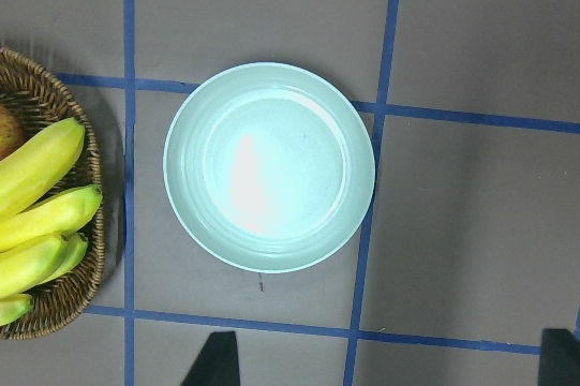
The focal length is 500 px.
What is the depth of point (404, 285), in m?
0.516
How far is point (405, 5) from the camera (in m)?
0.452
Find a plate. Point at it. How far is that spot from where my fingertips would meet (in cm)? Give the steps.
Where the fingertips would meet: at (387, 341), depth ≈ 15.9 cm
Plate: at (268, 165), depth ≈ 47.9 cm
Ahead = object depth − fingertip depth = 47.9 − 15.9 = 32.0 cm
Right of the fingertips ≈ -9.1 cm
Down from the fingertips ≈ -9.1 cm
Distance = √(ahead² + right² + down²) = √(32.0² + (-9.1)² + (-9.1)²) = 34.5 cm
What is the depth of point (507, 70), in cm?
46.5
